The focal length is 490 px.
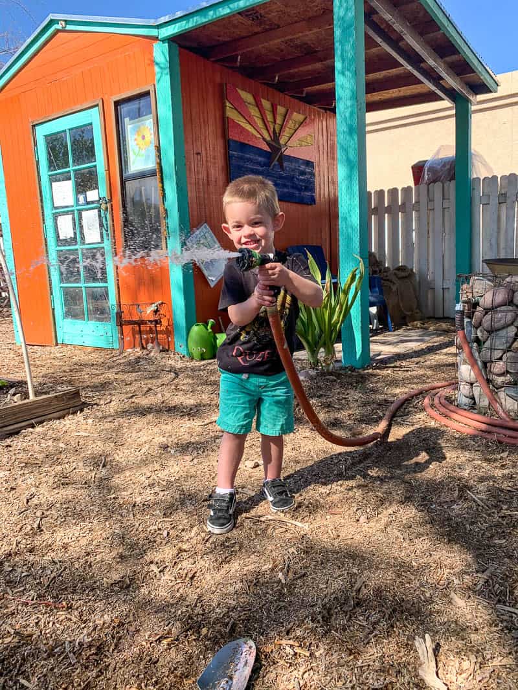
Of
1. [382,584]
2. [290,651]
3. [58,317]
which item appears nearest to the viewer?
[290,651]

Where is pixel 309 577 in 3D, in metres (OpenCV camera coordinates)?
(0.16, 0.72, 1.52)

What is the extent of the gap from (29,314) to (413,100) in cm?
631

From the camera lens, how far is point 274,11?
4.35m

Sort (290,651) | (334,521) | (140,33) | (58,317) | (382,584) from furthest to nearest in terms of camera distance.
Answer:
(58,317)
(140,33)
(334,521)
(382,584)
(290,651)

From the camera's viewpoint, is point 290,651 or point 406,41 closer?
point 290,651

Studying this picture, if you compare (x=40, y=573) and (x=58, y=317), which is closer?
(x=40, y=573)

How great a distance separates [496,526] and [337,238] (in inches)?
252

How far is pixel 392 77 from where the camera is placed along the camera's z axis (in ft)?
20.7

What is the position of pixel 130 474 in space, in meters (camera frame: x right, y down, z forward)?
(-0.62, 0.62, 2.37)

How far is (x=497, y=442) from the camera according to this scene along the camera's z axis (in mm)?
2494

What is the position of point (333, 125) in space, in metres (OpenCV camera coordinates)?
(1.14, -3.38, 7.58)

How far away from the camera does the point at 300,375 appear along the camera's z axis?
154 inches

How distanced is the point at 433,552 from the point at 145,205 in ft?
14.9

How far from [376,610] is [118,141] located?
204 inches

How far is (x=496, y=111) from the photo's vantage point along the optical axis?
512 inches

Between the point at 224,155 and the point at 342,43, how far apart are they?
1.96 m

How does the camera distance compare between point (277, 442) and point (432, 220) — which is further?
point (432, 220)

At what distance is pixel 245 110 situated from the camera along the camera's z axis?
18.9 ft

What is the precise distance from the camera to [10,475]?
2.39m

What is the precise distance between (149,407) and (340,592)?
2.25 metres

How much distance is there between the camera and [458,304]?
2721mm

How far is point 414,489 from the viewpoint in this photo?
6.76 ft
